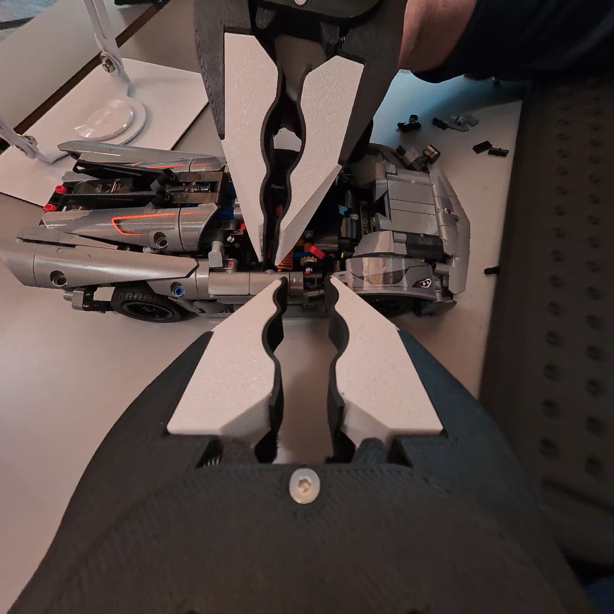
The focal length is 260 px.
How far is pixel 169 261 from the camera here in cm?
15.2

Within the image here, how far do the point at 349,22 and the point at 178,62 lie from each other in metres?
0.338

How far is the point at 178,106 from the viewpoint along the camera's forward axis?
0.289 meters

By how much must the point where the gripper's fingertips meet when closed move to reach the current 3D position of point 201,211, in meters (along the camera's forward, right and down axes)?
(-0.004, -0.060, -0.039)

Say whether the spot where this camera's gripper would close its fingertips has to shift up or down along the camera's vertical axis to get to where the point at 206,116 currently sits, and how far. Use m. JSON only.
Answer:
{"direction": "up", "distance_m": 0.197}

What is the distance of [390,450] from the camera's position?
0.207 feet

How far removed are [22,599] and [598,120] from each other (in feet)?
1.367

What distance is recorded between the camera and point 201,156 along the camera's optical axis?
0.174 metres

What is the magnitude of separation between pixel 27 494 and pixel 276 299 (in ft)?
0.678

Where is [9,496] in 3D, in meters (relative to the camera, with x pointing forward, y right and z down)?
(0.161, -0.186, 0.119)

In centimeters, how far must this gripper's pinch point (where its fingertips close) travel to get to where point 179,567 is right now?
12.6

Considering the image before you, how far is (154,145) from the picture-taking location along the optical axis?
0.268m

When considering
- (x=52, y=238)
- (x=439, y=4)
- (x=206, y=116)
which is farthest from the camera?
(x=206, y=116)

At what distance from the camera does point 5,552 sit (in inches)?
5.94

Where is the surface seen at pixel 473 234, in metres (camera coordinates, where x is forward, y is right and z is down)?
(0.217, 0.140, -0.061)

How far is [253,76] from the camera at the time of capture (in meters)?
0.118

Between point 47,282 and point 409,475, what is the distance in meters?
0.200

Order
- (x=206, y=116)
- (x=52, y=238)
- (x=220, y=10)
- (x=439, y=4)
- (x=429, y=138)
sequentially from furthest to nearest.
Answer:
(x=206, y=116), (x=429, y=138), (x=439, y=4), (x=52, y=238), (x=220, y=10)

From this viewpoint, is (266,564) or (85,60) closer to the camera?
(266,564)

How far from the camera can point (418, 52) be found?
0.204m

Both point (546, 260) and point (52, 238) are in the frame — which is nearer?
point (52, 238)

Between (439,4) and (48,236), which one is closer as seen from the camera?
(48,236)

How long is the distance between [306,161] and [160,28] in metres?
0.437

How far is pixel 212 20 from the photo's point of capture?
11.2 centimetres

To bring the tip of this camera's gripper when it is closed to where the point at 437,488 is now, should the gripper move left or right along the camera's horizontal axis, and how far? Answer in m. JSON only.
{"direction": "right", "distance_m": 0.025}

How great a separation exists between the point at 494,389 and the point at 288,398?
0.432 feet

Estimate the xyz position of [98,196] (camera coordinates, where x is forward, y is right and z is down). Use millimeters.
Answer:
(152, -123, -65)
